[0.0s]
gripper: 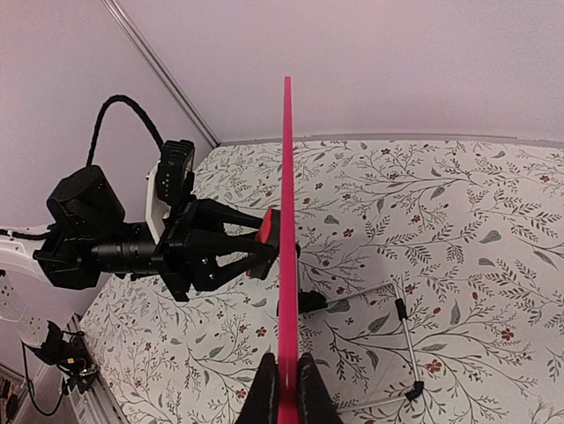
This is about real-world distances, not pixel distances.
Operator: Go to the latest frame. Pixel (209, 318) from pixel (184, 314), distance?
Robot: 6.8 centimetres.
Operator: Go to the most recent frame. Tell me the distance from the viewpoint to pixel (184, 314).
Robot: 51.1 centimetres.
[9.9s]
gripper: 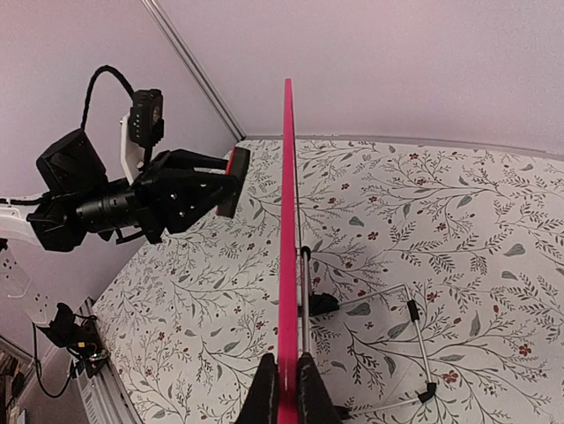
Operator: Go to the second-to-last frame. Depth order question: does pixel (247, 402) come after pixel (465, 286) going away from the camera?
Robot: No.
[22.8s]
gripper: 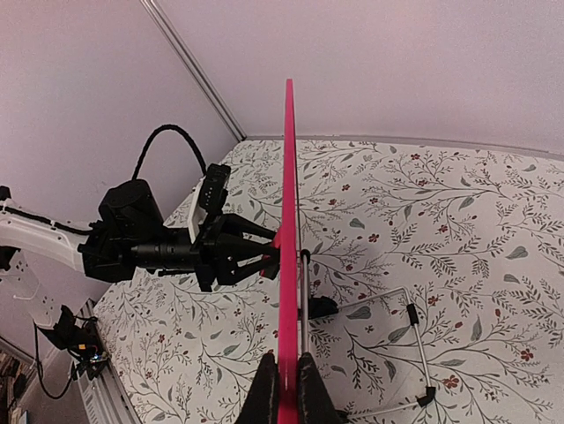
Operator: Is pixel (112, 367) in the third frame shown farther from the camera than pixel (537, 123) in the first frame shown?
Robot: Yes.
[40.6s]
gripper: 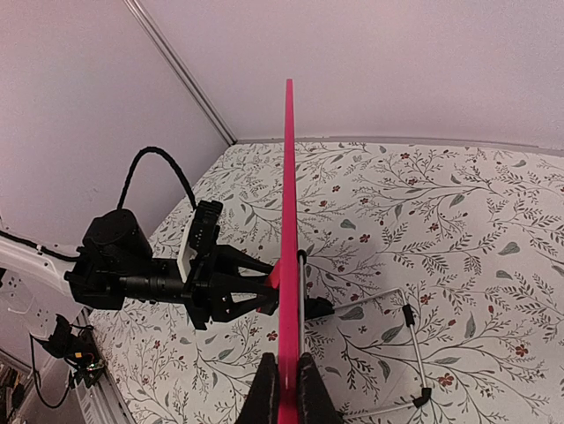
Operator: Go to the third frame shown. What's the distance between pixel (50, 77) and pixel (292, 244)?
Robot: 85.4 centimetres.
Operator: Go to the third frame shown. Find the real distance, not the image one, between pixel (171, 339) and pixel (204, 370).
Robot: 11.3 centimetres.
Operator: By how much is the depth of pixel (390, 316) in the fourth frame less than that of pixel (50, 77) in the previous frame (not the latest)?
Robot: 23.3 centimetres.
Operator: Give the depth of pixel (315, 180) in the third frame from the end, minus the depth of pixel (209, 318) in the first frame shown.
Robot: 14.0 centimetres.
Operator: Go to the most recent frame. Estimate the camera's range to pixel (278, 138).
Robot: 82.7 centimetres.
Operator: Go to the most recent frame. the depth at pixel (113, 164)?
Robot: 76.3 centimetres.
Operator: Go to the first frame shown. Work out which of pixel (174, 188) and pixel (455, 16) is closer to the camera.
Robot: Pixel (174, 188).
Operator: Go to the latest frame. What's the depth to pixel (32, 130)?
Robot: 57.6 centimetres.
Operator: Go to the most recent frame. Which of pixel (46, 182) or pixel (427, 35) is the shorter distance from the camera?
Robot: Pixel (427, 35).
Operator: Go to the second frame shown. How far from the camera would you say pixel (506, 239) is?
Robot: 32.6 centimetres.
